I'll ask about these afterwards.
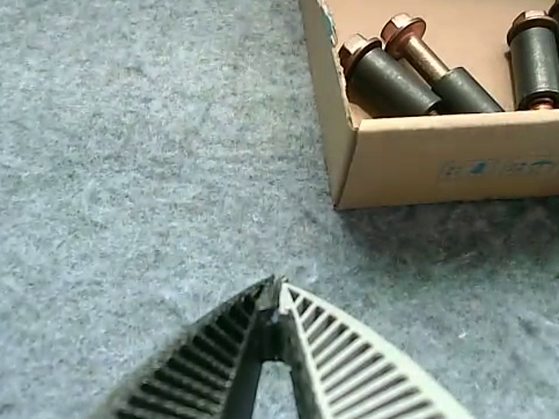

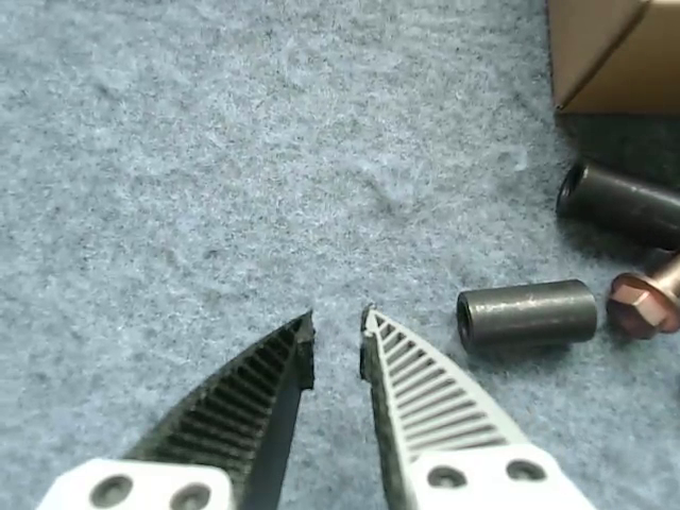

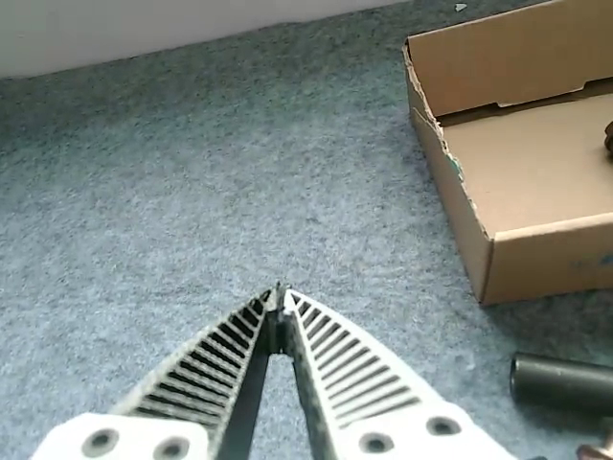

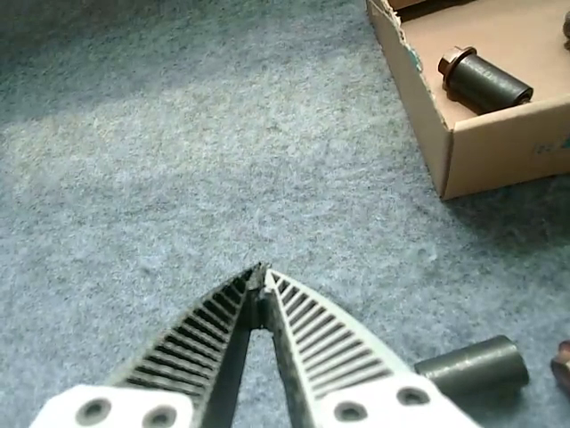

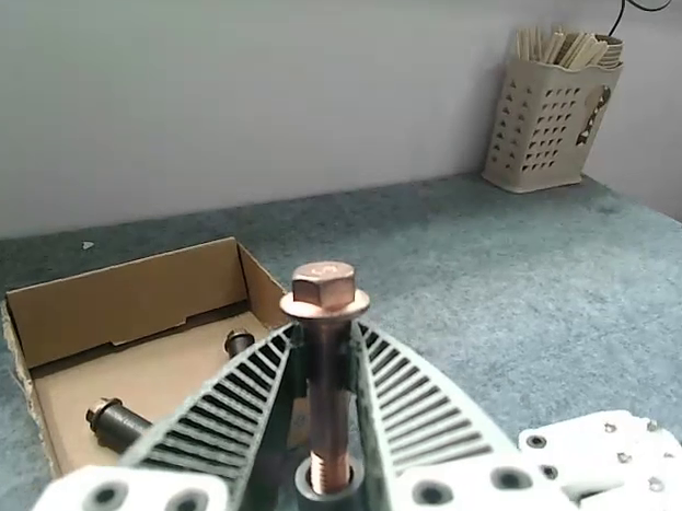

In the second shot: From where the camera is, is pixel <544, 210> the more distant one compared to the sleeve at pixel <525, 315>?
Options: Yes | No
Yes
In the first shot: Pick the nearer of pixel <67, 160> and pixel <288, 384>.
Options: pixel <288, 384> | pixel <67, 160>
pixel <288, 384>
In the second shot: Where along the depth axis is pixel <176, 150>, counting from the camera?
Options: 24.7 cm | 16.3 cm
16.3 cm
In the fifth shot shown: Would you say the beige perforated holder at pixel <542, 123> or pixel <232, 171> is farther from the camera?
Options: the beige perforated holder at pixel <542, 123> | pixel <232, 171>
the beige perforated holder at pixel <542, 123>
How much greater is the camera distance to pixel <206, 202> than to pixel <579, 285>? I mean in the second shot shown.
2.5 cm
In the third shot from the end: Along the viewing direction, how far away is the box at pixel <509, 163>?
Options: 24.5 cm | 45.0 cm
24.5 cm
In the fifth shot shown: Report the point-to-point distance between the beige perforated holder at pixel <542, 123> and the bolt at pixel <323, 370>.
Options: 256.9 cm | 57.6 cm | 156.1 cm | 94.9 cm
57.6 cm
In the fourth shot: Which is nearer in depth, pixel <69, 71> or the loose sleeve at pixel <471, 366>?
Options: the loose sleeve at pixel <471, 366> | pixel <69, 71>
the loose sleeve at pixel <471, 366>
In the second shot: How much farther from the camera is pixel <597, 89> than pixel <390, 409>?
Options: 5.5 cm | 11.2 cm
5.5 cm
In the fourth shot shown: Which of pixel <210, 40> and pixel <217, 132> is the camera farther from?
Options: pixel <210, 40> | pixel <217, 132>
pixel <210, 40>
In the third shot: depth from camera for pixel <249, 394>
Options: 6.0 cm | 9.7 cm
9.7 cm
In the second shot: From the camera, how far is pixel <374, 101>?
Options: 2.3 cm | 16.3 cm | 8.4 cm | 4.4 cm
16.3 cm
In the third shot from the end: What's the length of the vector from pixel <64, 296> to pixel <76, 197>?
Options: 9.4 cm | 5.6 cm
9.4 cm
